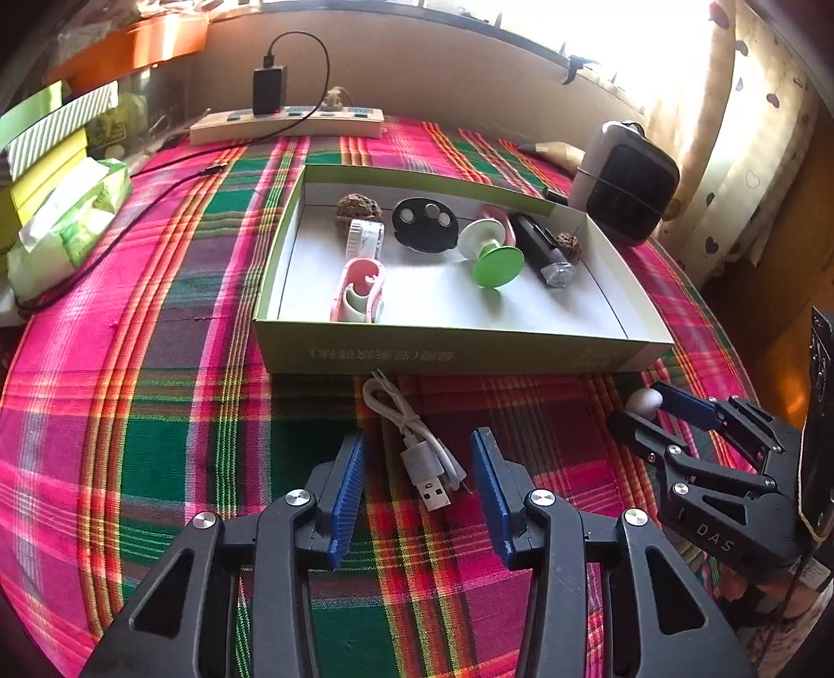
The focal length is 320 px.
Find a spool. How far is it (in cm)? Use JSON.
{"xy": [499, 262], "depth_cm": 18.0}
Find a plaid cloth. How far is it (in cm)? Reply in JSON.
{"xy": [143, 413], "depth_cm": 10.7}
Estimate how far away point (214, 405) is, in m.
0.12
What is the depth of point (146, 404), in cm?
11.0
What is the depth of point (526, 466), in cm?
13.7
